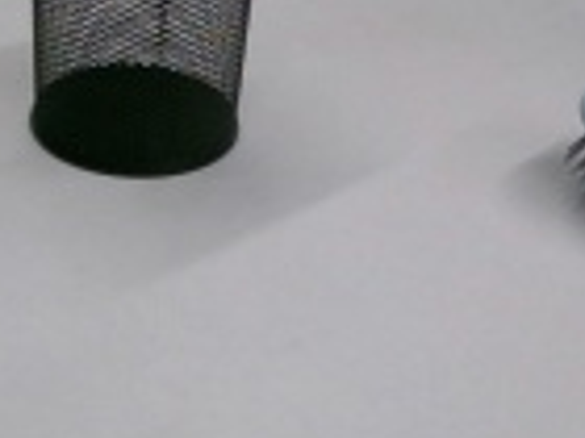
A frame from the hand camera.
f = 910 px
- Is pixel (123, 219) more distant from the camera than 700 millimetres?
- Nope
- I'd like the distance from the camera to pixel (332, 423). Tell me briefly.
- About 253 millimetres.
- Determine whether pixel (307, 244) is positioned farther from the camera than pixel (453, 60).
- Nope
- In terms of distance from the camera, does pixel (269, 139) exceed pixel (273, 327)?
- Yep
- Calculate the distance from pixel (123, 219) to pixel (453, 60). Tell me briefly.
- roughly 225 millimetres
